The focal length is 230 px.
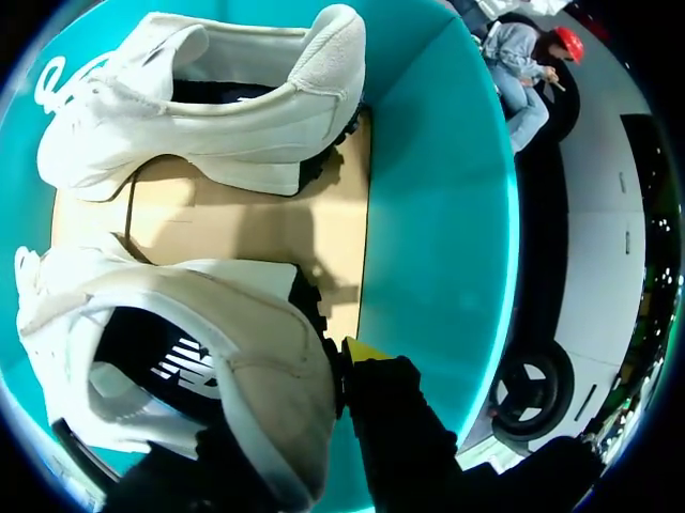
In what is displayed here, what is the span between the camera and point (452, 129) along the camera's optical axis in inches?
3.73

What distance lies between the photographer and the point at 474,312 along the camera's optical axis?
81 mm

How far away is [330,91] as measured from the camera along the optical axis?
75 mm

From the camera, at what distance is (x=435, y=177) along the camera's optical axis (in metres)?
0.111

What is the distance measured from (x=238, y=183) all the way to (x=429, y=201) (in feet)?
0.431

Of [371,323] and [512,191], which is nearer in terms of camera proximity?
[512,191]

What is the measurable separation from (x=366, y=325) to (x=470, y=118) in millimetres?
164

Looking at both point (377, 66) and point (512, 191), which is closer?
point (512, 191)

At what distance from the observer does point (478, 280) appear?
81 mm

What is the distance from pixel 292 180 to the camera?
0.150 metres

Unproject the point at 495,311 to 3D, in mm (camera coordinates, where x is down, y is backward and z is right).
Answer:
(22, -71, 63)

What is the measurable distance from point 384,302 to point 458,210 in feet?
0.283

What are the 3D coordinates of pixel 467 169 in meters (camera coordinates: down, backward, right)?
(-0.041, -0.088, 0.062)

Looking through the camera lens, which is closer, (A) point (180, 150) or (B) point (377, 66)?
(A) point (180, 150)

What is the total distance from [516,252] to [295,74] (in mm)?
110

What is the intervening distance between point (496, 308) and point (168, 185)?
0.742ft

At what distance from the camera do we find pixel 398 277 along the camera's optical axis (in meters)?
0.143

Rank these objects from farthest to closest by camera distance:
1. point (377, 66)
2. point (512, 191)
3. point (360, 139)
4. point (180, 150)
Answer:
point (360, 139) > point (377, 66) > point (180, 150) > point (512, 191)

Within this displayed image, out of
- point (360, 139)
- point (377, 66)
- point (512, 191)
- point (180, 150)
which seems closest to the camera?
point (512, 191)

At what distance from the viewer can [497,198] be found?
0.072 meters

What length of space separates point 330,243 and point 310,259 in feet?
0.067

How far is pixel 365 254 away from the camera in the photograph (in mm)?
193

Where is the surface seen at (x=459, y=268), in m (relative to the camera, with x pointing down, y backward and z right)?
(0.006, -0.092, 0.057)
